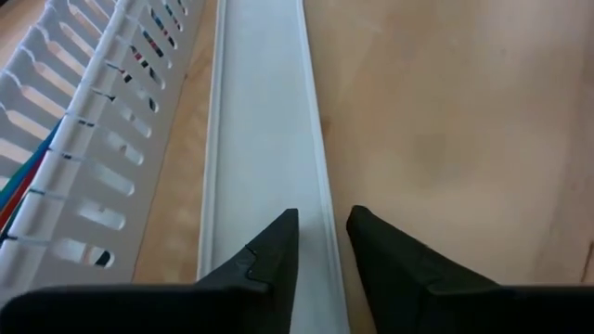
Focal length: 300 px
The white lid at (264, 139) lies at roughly 13.1 centimetres from the camera.
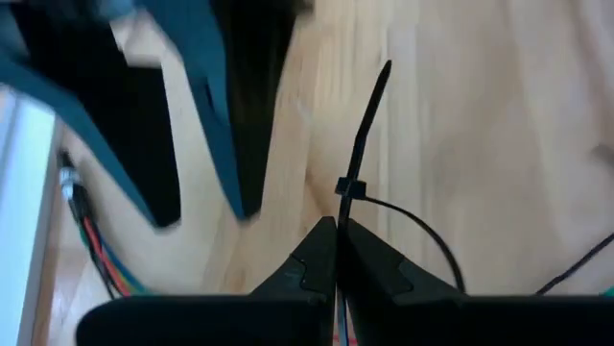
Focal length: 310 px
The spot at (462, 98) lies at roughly 20.6 centimetres from the camera.
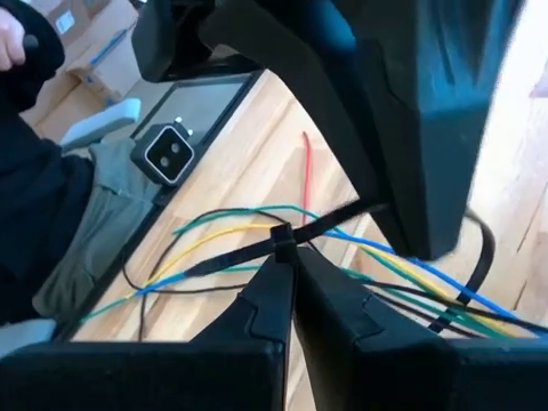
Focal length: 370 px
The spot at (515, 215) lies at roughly 21.0 centimetres from the camera.
